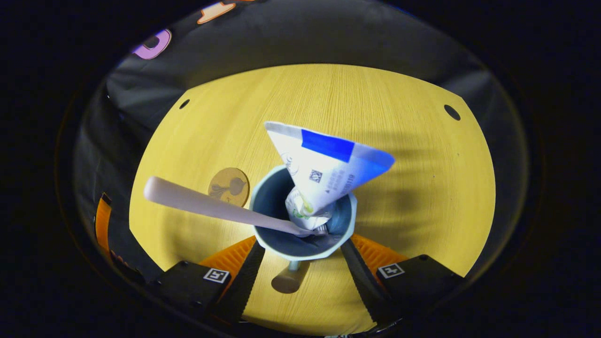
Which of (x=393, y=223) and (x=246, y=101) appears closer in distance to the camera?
(x=393, y=223)

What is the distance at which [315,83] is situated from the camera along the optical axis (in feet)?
0.96

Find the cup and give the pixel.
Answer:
(290, 244)

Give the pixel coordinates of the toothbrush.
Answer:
(211, 206)

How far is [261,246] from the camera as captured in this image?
12.3cm

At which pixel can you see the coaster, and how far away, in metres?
(229, 187), 0.238 metres

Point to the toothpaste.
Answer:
[324, 164]

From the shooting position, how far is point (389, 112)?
23.7 cm

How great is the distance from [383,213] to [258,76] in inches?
19.35

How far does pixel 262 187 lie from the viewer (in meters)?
0.12

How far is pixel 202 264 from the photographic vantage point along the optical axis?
71 millimetres

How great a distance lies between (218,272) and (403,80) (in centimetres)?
52.4

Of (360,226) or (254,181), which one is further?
(254,181)

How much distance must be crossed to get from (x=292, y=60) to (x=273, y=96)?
18.3cm

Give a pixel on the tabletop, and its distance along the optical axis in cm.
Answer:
(422, 188), 18.3 cm

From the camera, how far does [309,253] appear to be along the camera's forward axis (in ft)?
0.34

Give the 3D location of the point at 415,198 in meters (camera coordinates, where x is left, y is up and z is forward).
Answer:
(-0.177, -0.046, 0.181)

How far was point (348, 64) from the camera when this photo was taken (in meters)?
0.30

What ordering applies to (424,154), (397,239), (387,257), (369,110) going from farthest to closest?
(369,110)
(424,154)
(397,239)
(387,257)

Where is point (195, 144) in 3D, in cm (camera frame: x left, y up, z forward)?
(25.8, 7.7, 29.5)

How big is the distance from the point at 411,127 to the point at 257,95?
0.35m

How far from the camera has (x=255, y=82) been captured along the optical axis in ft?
1.11
